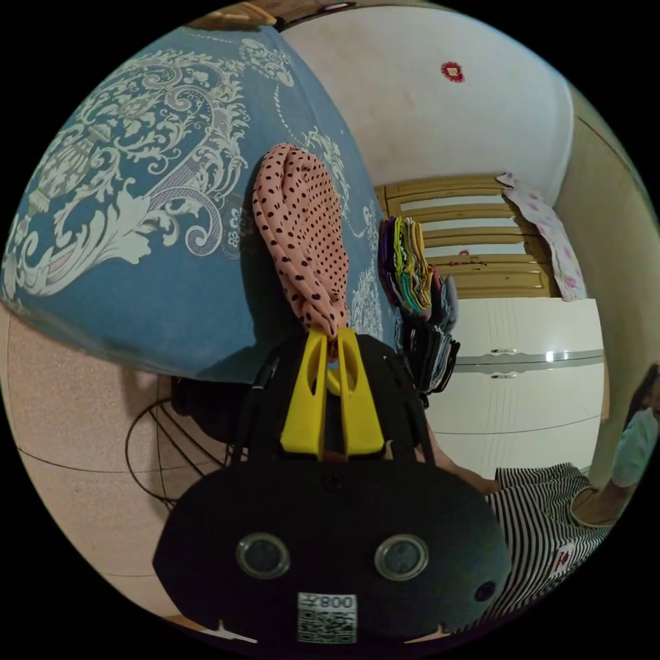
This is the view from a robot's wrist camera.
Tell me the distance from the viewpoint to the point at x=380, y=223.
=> 0.983 meters
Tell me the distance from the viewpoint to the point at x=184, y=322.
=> 0.154 meters
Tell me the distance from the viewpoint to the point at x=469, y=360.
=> 1.409 meters
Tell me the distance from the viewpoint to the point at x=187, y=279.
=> 0.155 meters
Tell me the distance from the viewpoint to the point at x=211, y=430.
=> 0.313 meters
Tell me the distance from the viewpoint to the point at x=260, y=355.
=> 0.257 meters
